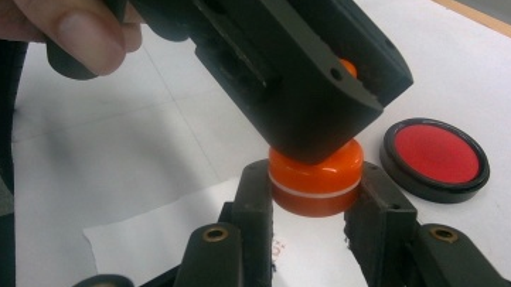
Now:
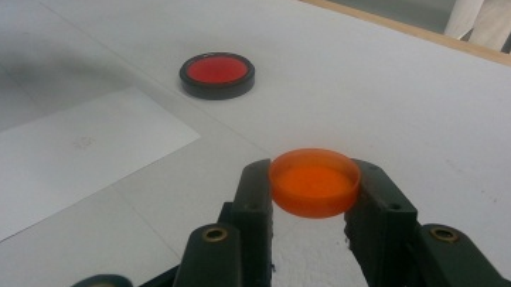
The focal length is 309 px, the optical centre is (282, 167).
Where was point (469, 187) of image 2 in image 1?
out of view
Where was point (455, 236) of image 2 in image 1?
on the gripper
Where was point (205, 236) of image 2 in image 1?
on the gripper
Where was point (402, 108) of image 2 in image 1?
out of view
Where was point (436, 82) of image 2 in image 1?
out of view
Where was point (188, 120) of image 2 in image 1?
hidden
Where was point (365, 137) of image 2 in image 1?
out of view
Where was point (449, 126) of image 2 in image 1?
out of view
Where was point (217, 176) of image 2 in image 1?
out of view
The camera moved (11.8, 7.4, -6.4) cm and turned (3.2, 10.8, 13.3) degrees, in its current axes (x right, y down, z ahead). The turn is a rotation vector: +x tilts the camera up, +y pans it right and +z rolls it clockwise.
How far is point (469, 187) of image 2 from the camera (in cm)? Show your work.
In image 1: out of view, so can't triangulate
Depth by eye ≈ 20.4 cm
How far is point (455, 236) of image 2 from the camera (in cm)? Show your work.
In image 1: it moves with the camera, so can't triangulate
Depth by eye ≈ 6.7 cm
